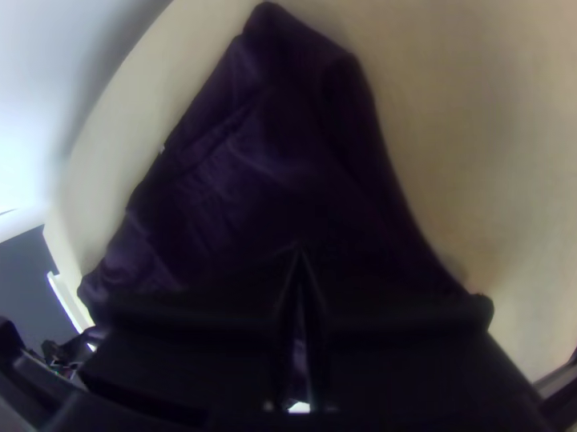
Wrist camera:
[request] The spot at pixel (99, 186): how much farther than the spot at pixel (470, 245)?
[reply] 14.8 centimetres
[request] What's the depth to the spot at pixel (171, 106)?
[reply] 19.9 centimetres
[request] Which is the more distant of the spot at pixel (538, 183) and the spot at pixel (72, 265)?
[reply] the spot at pixel (72, 265)
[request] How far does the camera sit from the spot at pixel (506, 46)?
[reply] 9.3 centimetres
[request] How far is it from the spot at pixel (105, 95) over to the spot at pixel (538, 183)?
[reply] 39.3 centimetres
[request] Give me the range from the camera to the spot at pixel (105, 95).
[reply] 23.5 centimetres
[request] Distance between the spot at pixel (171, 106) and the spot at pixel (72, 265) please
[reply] 52.8 centimetres
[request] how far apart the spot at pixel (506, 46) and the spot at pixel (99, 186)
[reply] 41.9 centimetres
